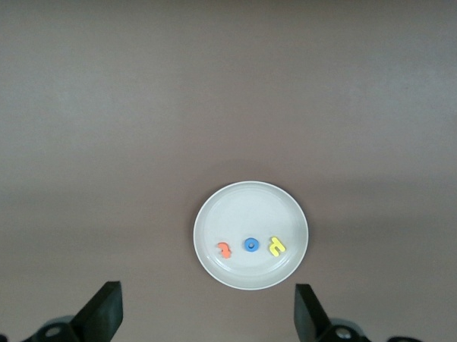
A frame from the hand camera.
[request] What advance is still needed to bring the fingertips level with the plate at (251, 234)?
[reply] 0.356m
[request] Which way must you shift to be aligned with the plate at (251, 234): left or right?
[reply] right
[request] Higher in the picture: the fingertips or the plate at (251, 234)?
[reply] the plate at (251, 234)
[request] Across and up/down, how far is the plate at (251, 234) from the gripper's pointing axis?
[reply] 0.052m to the right, 0.074m down
